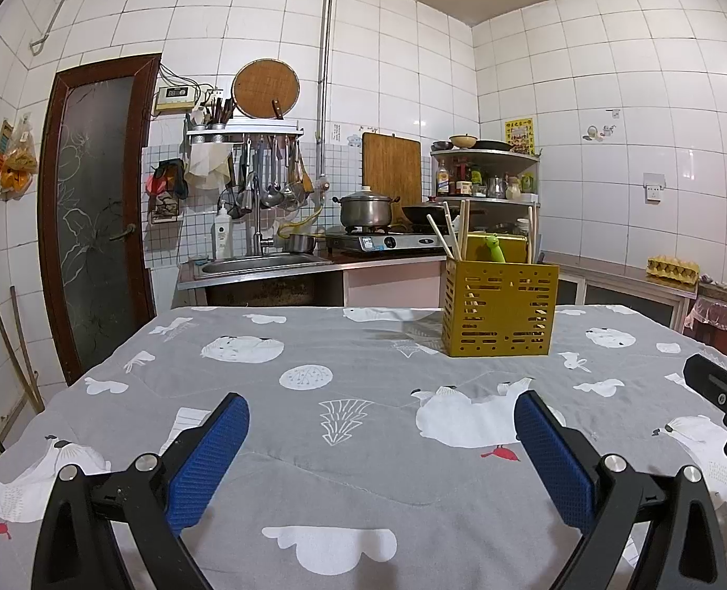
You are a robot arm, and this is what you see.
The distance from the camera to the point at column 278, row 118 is 1478 millimetres.
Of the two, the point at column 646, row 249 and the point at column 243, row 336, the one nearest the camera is the point at column 243, row 336.
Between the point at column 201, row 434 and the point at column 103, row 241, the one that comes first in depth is the point at column 201, row 434.
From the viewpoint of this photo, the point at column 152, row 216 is 1170 millimetres away.
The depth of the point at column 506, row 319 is 404 millimetres.
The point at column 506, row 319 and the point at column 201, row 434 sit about 404 millimetres from each other.
